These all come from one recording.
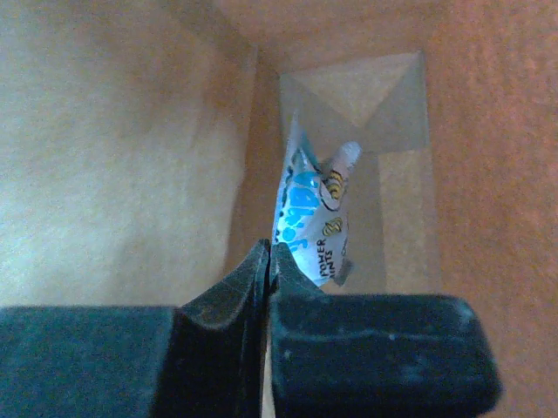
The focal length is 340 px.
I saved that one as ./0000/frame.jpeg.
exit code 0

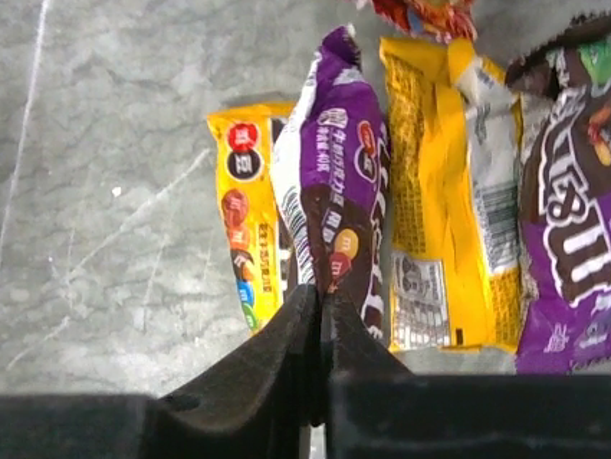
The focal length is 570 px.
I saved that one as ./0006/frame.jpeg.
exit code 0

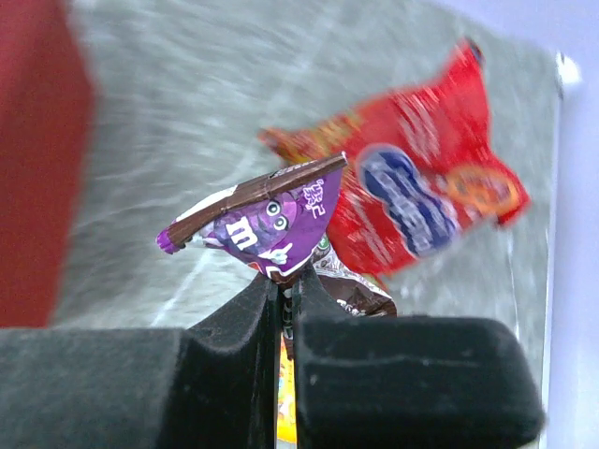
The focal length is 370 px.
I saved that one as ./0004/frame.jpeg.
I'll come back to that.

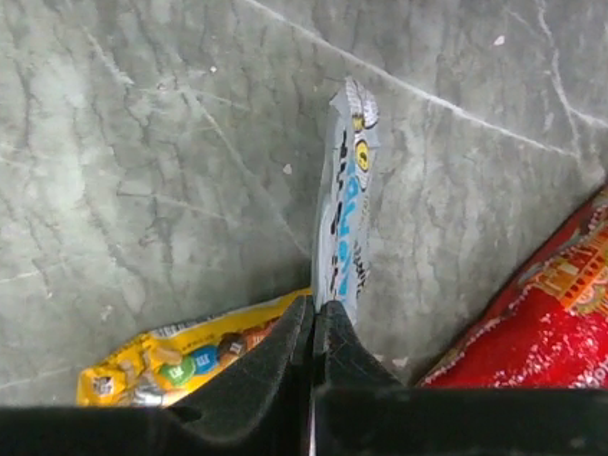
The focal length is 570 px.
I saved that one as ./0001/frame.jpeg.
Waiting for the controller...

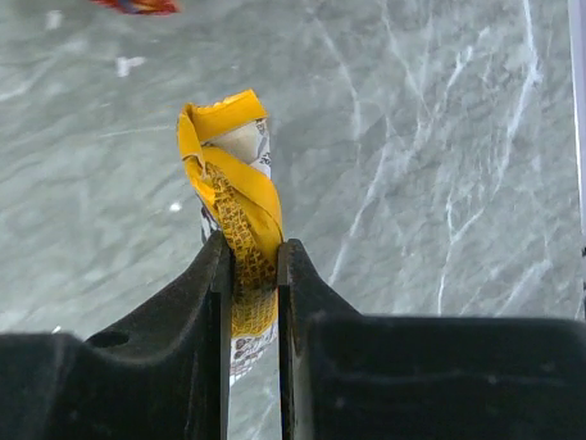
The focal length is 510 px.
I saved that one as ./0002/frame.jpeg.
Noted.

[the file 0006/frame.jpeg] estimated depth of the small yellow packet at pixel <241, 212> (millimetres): 212
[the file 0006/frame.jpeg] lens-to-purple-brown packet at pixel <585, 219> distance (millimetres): 173
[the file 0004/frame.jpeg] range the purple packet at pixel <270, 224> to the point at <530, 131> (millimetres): 516
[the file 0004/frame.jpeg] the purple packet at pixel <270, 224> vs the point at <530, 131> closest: purple packet at pixel <270, 224>
